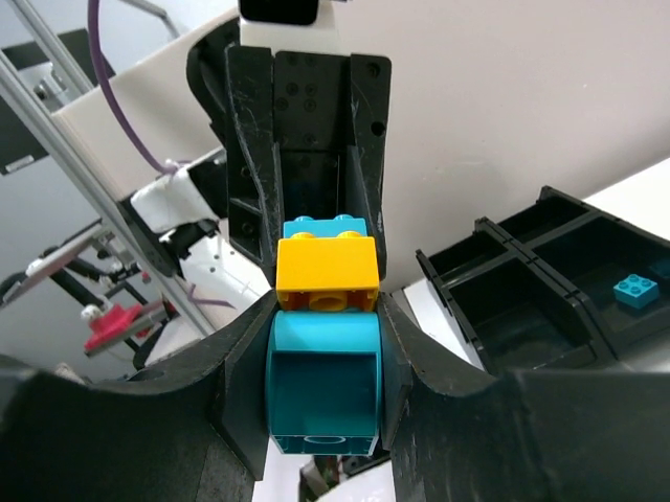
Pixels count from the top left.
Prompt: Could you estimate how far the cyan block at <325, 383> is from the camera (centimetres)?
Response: Depth: 11.3 cm.

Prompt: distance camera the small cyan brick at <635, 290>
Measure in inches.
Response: Estimated at 18.7 in.

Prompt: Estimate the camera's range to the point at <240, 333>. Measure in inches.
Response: 4.0 in.

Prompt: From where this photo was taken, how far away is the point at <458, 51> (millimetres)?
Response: That's 678 mm.

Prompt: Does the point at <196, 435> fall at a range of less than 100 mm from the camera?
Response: yes

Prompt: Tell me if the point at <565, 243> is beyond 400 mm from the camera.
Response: yes

